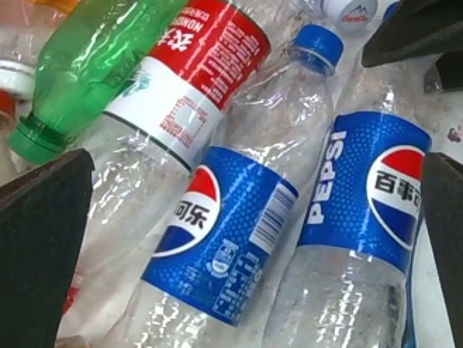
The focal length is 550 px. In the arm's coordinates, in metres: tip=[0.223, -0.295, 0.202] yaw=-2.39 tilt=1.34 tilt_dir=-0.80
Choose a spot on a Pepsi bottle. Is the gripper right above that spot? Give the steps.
Pepsi bottle: pixel (334, 331)
Spot straight below the gripper: (290, 260)
Offset right in the picture ≈ 0.020 m
Offset up in the picture ≈ -0.034 m
Picture right, in the arm's axes = (cos(yaw), sin(yaw)) = (cos(-2.39), sin(-2.39)) = (-0.731, -0.683)
Picture up, in the arm's axes = (-sin(yaw), cos(yaw)) = (0.683, -0.731)
Move = offset right · picture right + offset up · picture up = 0.020 · (-0.731, -0.683) + (-0.034) · (0.683, -0.731) = (-0.038, 0.011) m
New position = tip + move = (0.223, -0.295) + (-0.038, 0.011) = (0.185, -0.284) m
Length of the move = √((-0.038)² + 0.011²) = 0.040 m
Lined up (within 0.02 m)? 0.040 ≥ 0.02, so no
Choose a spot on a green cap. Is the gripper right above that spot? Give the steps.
Green cap: pixel (37, 141)
Spot straight below the gripper: (290, 260)
Offset right in the picture ≈ -0.153 m
Offset up in the picture ≈ 0.073 m
Picture right, in the arm's axes = (cos(yaw), sin(yaw)) = (cos(-2.39), sin(-2.39)) = (-0.731, -0.683)
Picture up, in the arm's axes = (-sin(yaw), cos(yaw)) = (0.683, -0.731)
Move = offset right · picture right + offset up · picture up = -0.153 · (-0.731, -0.683) + 0.073 · (0.683, -0.731) = (0.162, 0.051) m
New position = tip + move = (0.223, -0.295) + (0.162, 0.051) = (0.385, -0.244) m
Length of the move = √(0.162² + 0.051²) = 0.170 m
Lined up (within 0.02 m)? 0.170 ≥ 0.02, so no
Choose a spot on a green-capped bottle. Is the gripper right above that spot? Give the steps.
Green-capped bottle: pixel (89, 59)
Spot straight below the gripper: (290, 260)
Offset right in the picture ≈ -0.119 m
Offset up in the picture ≈ 0.115 m
Picture right, in the arm's axes = (cos(yaw), sin(yaw)) = (cos(-2.39), sin(-2.39)) = (-0.731, -0.683)
Picture up, in the arm's axes = (-sin(yaw), cos(yaw)) = (0.683, -0.731)
Move = offset right · picture right + offset up · picture up = -0.119 · (-0.731, -0.683) + 0.115 · (0.683, -0.731) = (0.166, -0.003) m
New position = tip + move = (0.223, -0.295) + (0.166, -0.003) = (0.389, -0.298) m
Length of the move = √(0.166² + (-0.003)²) = 0.166 m
Lined up (within 0.02 m)? 0.166 ≥ 0.02, so no
